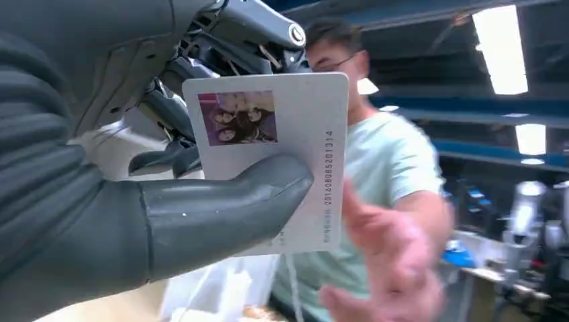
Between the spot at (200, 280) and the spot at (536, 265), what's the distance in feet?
6.2 ft
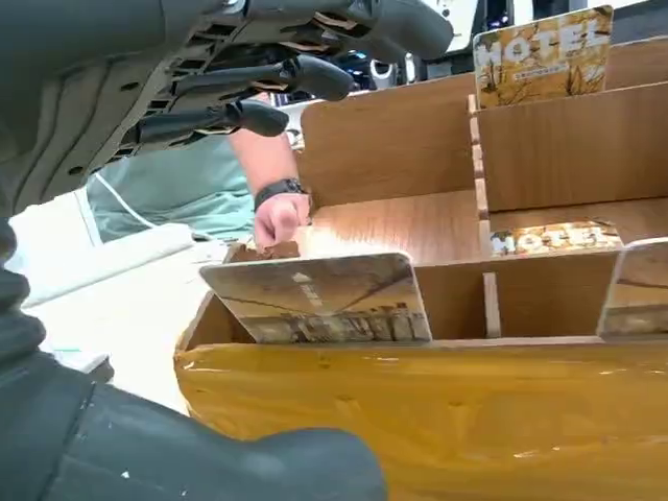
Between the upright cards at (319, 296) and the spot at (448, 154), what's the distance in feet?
0.5 ft
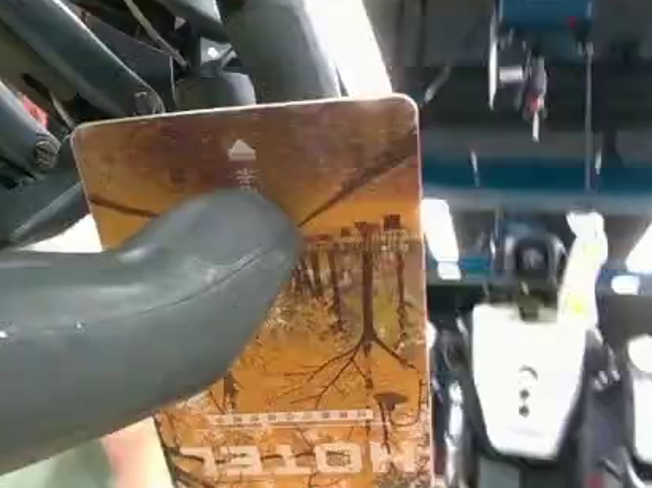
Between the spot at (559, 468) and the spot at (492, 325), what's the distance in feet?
1.3 ft
